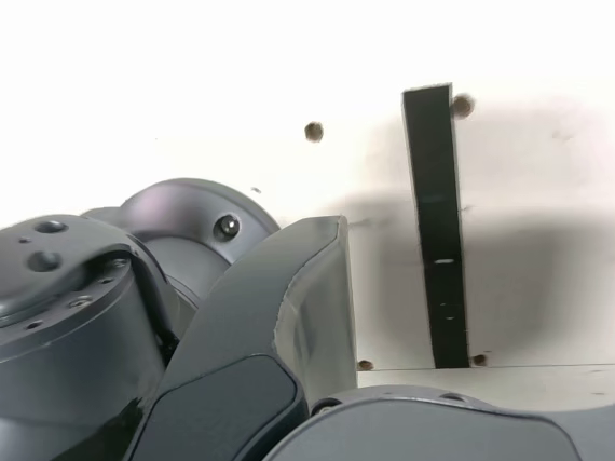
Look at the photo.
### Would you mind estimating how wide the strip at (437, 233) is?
~1.9 centimetres

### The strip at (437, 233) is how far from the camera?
~20.2 centimetres

